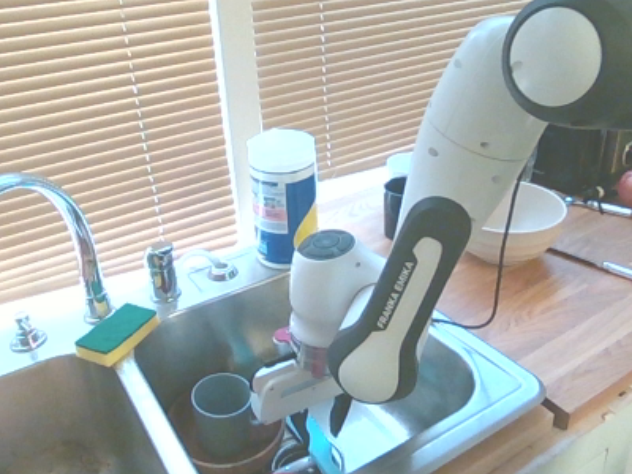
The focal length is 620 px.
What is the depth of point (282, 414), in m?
0.815
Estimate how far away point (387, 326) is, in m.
0.598
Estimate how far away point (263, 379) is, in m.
0.790
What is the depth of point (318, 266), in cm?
71.7
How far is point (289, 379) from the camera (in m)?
0.793
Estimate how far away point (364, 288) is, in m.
0.591
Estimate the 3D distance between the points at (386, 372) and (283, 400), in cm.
21.2
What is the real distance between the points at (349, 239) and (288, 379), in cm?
20.3
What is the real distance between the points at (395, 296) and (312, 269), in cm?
16.3
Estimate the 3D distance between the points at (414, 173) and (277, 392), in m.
0.385
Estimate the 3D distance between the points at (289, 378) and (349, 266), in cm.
26.6
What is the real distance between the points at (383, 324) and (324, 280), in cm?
13.8
